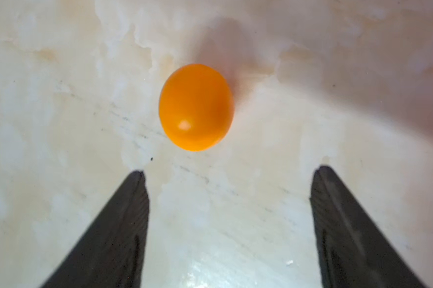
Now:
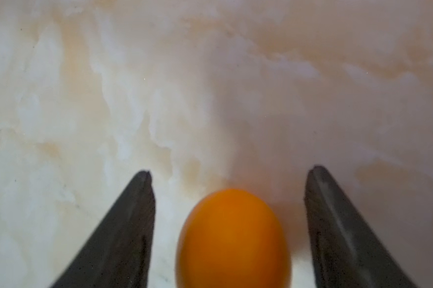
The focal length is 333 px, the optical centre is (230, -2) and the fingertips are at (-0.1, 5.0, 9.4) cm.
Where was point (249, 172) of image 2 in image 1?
[208, 58]
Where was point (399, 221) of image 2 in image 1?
[302, 82]
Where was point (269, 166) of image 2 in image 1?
[223, 55]
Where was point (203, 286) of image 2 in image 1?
[176, 117]
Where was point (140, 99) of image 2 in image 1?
[127, 14]
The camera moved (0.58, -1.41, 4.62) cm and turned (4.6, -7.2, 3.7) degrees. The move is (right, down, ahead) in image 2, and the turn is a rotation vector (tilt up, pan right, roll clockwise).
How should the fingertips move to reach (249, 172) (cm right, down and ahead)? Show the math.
Match in image 1: (208, 58)
Lens distortion: small
Corrected for the turn = (208, 58) rotated by (-4.6, 7.2, -3.7) degrees = (255, 86)
Shift in y = 86 − 172 = -86 px
Pixels from centre = 86 − (-2) = 88 px
Depth = (focal length × move down − pixels from centre × move ahead) / shift = (333 × (-1.41) − 88 × 4.62) / (-86) = (-469.53 − 406.56) / (-86) = -876.09 / (-86) = 10.2 cm
Right of the camera ≈ 0.6 cm
Down from the camera ≈ 5.0 cm
Offset = (right, down, depth) − fingertips = (0.6, 5.0, 10.2) − (-0.1, 5.0, 9.4) = (0.7, 0.0, 0.8) cm
Is that point where the fingertips would close? maybe
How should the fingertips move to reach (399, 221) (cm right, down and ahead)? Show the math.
Match in image 1: (302, 82)
Lens distortion: small
Corrected for the turn = (302, 82) rotated by (-4.6, 7.2, -3.7) degrees = (356, 108)
Shift in y = 108 − 221 = -113 px
Pixels from centre = 108 − (-2) = 110 px
Depth = (focal length × move down − pixels from centre × move ahead) / shift = (333 × (-1.41) − 110 × 4.62) / (-113) = (-469.53 − 508.2) / (-113) = -977.73 / (-113) = 8.7 cm
Right of the camera ≈ 4.4 cm
Down from the camera ≈ 5.5 cm
Offset = (right, down, depth) − fingertips = (4.4, 5.5, 8.7) − (-0.1, 5.0, 9.4) = (4.5, 0.5, -0.7) cm
Is that point where the fingertips would close? maybe
